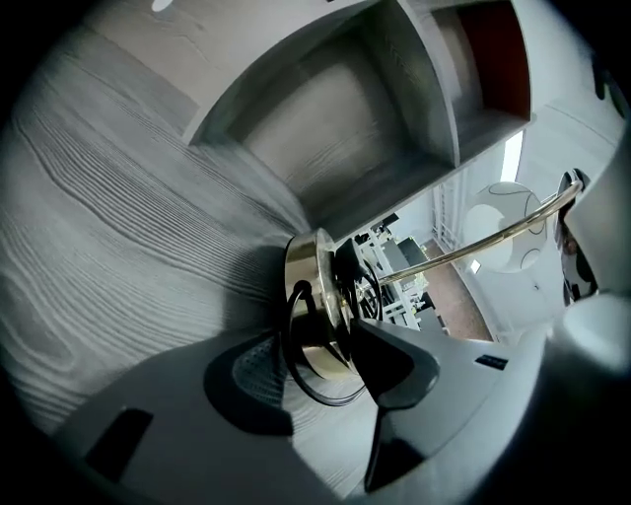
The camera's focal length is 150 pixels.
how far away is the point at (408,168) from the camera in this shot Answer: 23 cm.
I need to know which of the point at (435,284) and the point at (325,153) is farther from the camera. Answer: The point at (435,284).
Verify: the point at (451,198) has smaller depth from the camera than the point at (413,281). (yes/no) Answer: No.
